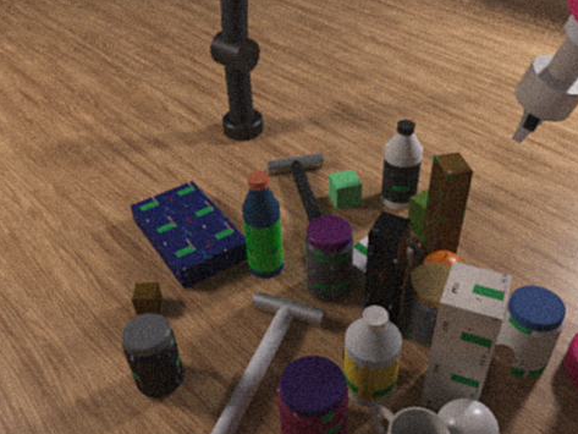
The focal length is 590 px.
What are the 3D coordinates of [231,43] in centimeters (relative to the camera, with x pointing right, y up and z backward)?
(-10.8, 32.9, -112.8)

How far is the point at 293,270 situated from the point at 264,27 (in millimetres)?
974

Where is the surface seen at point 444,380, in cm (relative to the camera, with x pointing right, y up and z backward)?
(18.9, -19.9, -70.7)

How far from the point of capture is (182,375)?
2.607 ft

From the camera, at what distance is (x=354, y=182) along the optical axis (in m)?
1.046

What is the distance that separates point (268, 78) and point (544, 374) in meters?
0.958

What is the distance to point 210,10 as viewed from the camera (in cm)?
180.4

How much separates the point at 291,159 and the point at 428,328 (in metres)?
0.475

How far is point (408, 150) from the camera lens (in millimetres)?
983

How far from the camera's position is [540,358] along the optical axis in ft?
2.452

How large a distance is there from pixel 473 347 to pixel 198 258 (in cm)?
45.2

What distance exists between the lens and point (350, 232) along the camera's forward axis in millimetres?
834

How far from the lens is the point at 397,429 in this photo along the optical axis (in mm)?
678

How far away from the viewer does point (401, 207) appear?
1.052 m

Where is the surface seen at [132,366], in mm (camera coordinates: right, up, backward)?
(-196, -187, -742)

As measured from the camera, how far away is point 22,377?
82.0cm
